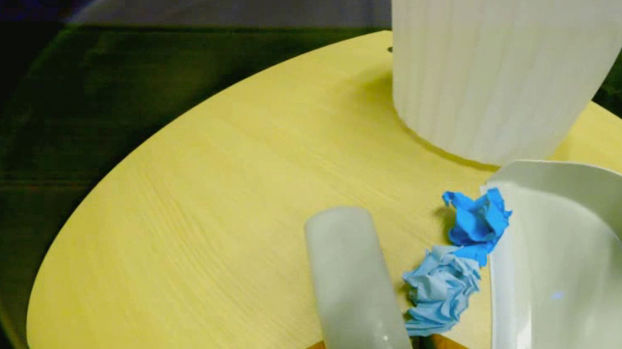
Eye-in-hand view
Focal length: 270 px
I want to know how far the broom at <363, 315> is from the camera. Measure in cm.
9.3cm
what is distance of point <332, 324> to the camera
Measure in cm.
9.6cm
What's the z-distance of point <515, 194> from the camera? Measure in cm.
16.6cm
